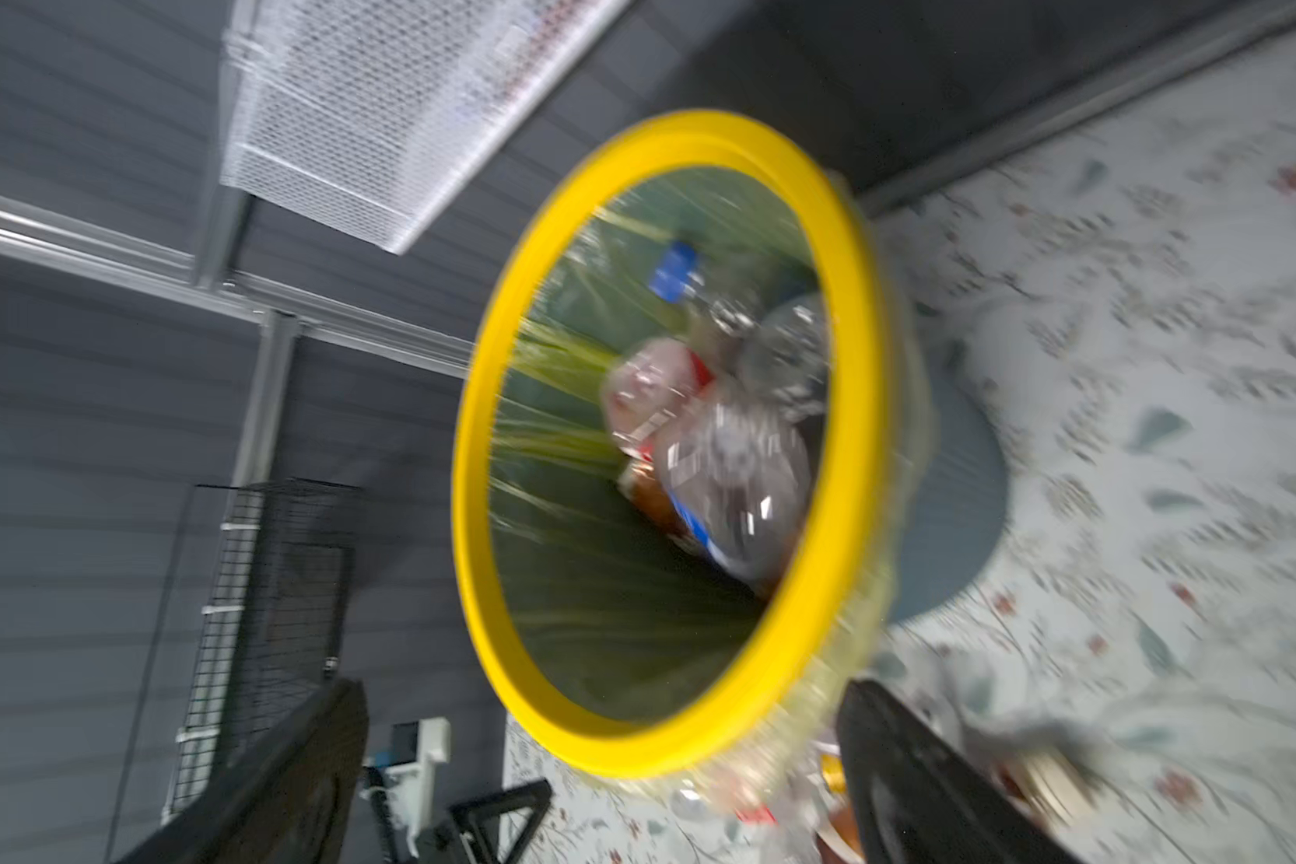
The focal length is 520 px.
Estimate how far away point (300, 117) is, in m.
0.270
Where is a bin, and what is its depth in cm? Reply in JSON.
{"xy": [576, 572], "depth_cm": 33.4}
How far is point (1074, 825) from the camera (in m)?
0.309
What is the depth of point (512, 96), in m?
0.250
